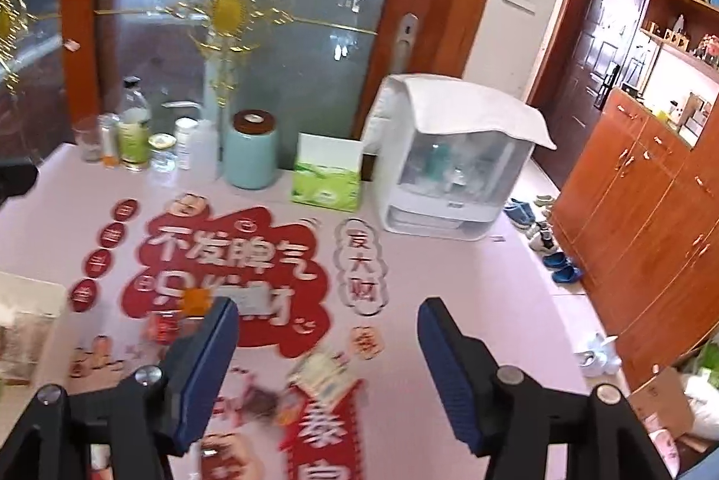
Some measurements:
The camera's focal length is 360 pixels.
Can the camera see the teal canister right now? (Y/N)
Answer:
Y.
Does the green tissue box measure wider than 7.5cm across? (Y/N)
Answer:
Y.
Estimate the distance between the camera and the white cloth-covered organizer. Answer in a sentence.
Answer:
The range from the camera to the white cloth-covered organizer is 61.2cm.
